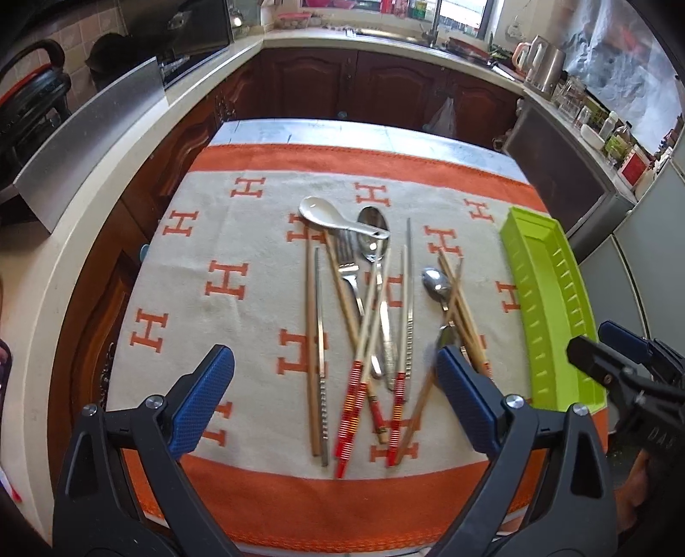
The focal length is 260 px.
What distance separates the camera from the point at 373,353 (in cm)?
24.0

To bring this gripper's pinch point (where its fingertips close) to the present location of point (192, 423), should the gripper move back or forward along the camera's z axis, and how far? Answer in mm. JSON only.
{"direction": "back", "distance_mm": 61}

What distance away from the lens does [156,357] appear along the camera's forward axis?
214 millimetres

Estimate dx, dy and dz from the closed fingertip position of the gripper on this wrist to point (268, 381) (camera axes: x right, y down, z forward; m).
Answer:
(-0.061, 0.067, 0.088)

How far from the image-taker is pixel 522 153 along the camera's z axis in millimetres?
816

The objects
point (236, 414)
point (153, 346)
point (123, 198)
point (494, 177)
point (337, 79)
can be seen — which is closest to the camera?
point (236, 414)

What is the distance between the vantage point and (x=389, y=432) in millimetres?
200

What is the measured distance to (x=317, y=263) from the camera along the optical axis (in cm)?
28.6

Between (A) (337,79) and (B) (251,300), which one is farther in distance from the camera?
(A) (337,79)

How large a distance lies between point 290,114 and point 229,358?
3.527 ft

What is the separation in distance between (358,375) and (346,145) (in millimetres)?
366

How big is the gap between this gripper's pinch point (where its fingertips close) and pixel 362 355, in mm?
118

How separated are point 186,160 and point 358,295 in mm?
446

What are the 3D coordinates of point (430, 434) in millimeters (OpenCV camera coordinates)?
(89, 155, 200)

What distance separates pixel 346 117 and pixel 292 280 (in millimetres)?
927

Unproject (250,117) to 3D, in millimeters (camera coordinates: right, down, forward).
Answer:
(-297, -527, 770)

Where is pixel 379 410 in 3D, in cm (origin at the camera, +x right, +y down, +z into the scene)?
(3.9, 12.6, 20.9)

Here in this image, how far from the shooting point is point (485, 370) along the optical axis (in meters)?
0.22

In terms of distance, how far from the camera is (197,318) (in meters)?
0.24

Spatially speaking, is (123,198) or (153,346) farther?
(123,198)

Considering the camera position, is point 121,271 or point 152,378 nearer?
point 152,378

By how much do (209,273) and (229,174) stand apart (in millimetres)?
172

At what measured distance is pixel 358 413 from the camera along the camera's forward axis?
0.663 feet

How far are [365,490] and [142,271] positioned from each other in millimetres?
339

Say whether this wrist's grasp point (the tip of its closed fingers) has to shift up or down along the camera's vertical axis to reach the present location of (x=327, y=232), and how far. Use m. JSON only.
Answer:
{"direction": "up", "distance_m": 0.078}

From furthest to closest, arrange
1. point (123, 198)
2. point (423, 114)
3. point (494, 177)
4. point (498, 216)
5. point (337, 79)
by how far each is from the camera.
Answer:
point (423, 114) > point (337, 79) > point (494, 177) > point (498, 216) > point (123, 198)

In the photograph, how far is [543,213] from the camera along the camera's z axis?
15.21 inches
